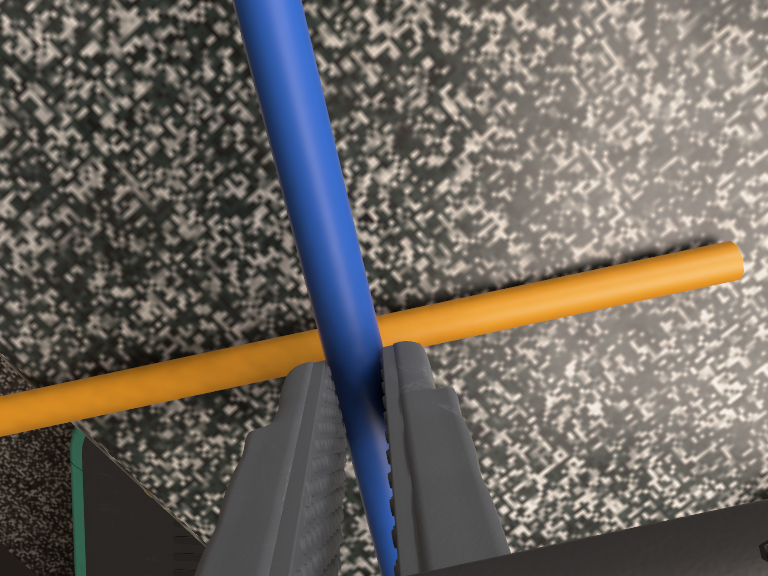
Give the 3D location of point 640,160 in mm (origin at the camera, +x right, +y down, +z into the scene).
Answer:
(85, -42, 224)

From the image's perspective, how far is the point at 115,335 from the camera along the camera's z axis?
0.23 metres

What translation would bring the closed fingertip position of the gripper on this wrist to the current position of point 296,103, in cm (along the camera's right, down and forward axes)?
(-1.5, -7.2, -2.4)

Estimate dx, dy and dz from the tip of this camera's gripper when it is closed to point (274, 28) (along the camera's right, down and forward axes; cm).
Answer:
(-2.0, -8.8, -2.8)

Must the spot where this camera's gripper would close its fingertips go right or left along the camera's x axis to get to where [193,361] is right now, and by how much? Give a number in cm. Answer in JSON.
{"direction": "left", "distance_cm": 5.8}

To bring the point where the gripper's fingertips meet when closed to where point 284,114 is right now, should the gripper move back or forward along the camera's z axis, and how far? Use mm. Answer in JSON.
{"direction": "back", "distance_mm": 24}

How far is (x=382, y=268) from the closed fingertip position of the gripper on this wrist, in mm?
59

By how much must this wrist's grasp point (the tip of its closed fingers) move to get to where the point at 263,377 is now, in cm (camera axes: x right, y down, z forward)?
(-3.5, 0.1, 4.3)

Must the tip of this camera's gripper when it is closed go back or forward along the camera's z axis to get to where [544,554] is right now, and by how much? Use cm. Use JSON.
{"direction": "back", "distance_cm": 11.3}

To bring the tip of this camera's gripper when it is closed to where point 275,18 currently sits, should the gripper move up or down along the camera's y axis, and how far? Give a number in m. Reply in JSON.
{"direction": "up", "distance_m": 0.090}

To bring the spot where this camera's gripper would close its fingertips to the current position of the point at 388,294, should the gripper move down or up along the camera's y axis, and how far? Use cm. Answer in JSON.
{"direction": "up", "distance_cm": 2.6}

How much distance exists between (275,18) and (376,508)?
0.421ft

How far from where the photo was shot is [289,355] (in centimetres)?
22.3

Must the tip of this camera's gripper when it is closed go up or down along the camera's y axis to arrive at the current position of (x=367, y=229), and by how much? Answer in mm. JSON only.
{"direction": "up", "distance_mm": 48}

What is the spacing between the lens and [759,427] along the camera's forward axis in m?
0.25

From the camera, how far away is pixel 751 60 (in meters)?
0.22

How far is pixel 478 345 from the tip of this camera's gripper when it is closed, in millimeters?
68

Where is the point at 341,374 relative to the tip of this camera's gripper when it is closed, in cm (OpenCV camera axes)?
(-0.6, -0.6, -0.7)
